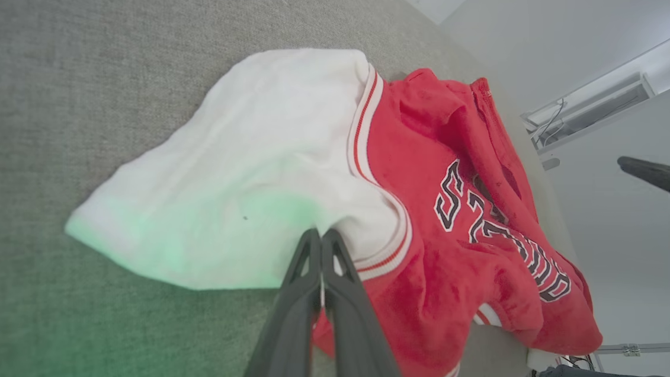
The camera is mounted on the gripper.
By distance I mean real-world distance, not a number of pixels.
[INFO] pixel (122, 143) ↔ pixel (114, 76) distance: 2.5 cm
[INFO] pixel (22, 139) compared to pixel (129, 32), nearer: Pixel (22, 139)
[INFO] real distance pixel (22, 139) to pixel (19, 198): 1.7 cm
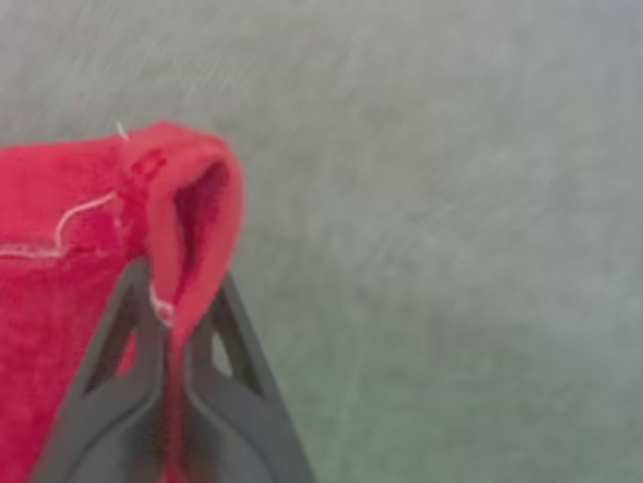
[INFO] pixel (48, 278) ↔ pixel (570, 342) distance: 12.4 cm
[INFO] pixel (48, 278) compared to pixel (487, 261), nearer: Pixel (48, 278)
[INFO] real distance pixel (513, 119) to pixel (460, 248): 4.3 cm
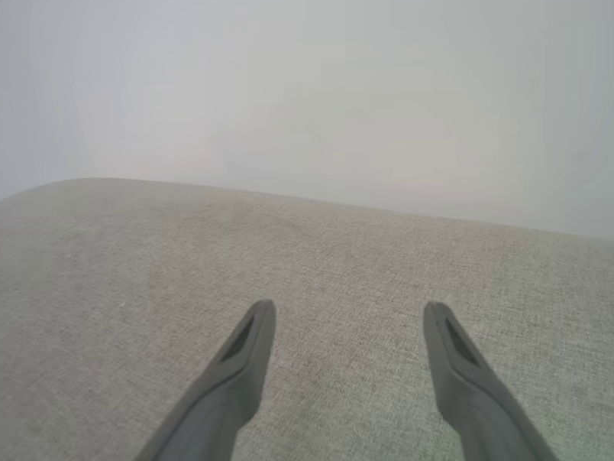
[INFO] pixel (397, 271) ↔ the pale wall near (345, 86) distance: 27.8 cm
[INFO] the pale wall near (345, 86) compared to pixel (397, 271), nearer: Pixel (397, 271)
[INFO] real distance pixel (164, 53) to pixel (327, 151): 23.8 cm
